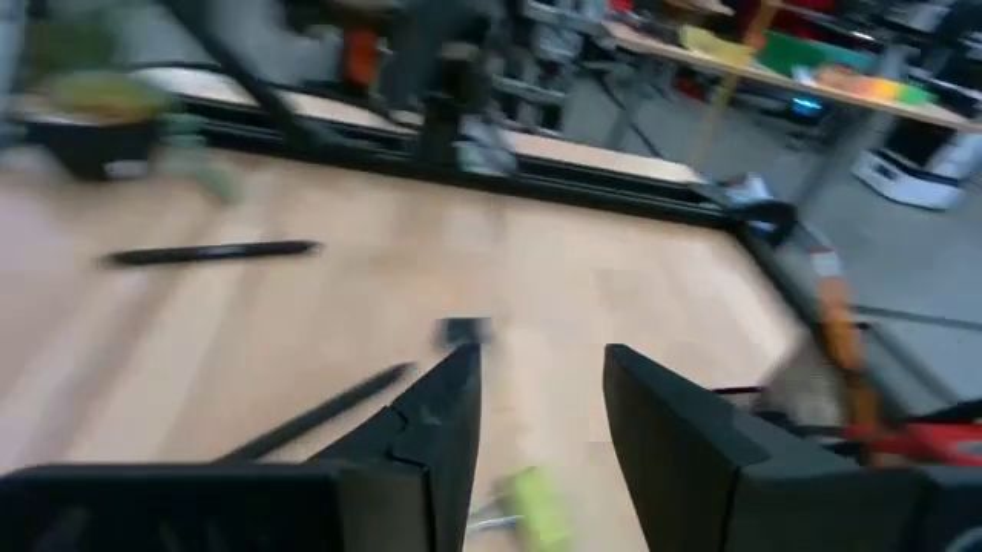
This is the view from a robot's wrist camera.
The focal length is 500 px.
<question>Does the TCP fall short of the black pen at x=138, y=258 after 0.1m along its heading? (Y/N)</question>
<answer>Y.</answer>
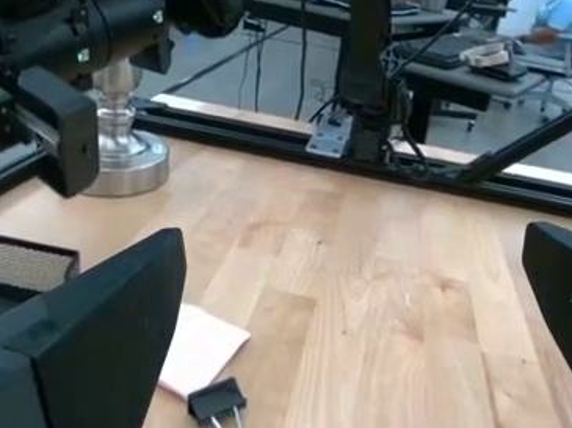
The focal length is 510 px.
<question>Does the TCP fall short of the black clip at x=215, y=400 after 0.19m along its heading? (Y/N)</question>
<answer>N.</answer>
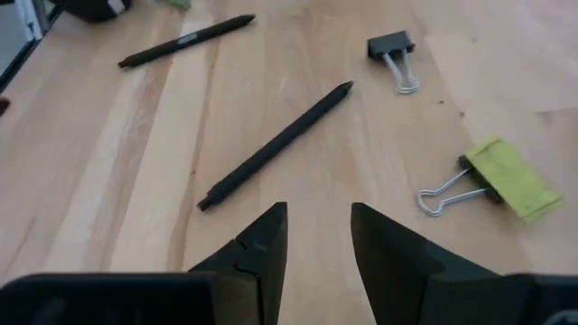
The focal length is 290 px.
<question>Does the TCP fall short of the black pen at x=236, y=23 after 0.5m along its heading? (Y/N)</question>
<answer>N.</answer>
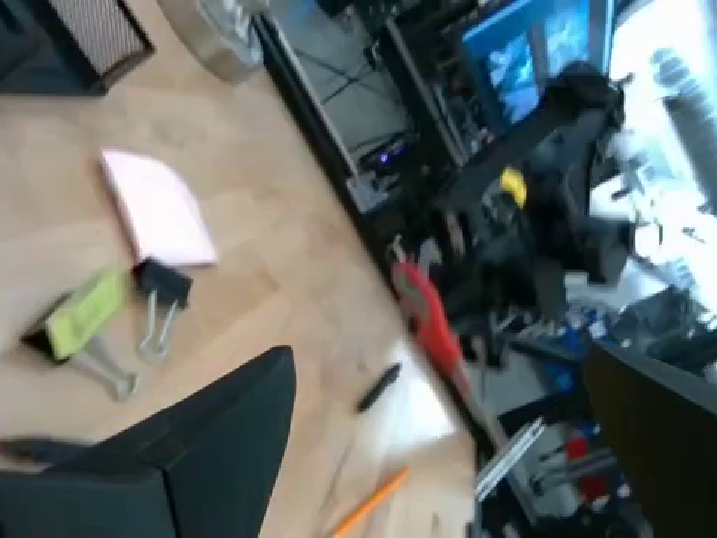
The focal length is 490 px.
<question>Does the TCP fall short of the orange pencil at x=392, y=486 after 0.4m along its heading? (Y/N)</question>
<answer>N.</answer>
